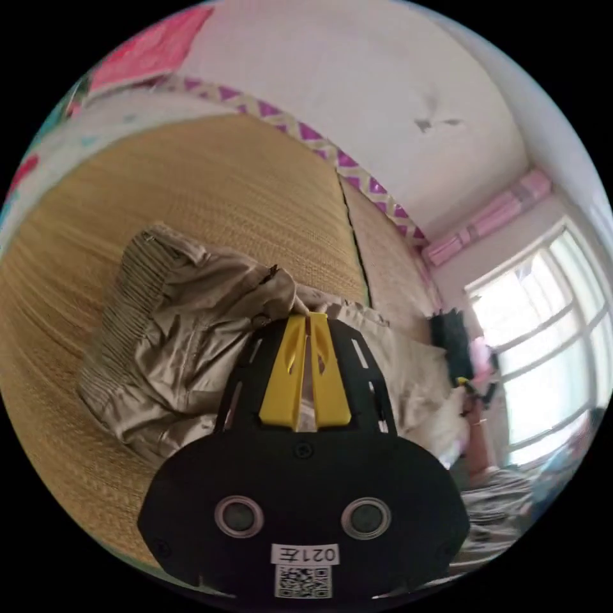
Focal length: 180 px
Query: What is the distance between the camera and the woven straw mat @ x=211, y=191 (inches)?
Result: 16.4 in
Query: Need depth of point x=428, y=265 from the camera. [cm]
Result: 240.1 cm
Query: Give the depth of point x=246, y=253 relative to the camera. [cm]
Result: 41.4 cm
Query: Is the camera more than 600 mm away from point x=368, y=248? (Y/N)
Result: Y
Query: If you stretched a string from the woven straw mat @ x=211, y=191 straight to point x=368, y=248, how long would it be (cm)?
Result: 83.4 cm
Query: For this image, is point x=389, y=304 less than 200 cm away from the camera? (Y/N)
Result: Y
